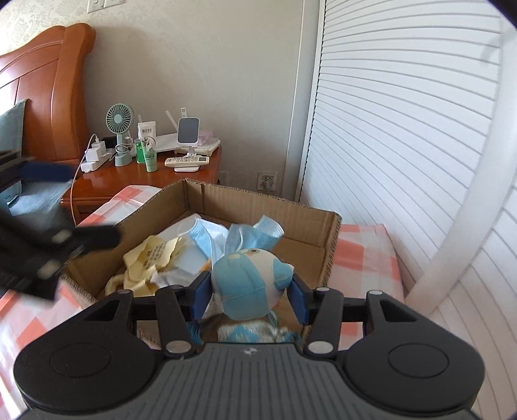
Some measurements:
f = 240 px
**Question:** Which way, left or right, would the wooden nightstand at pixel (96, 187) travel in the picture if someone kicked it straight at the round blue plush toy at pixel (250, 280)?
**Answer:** right

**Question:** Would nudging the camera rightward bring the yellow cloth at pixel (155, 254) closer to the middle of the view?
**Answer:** no

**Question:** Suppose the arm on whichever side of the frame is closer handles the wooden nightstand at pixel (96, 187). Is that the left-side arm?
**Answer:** yes

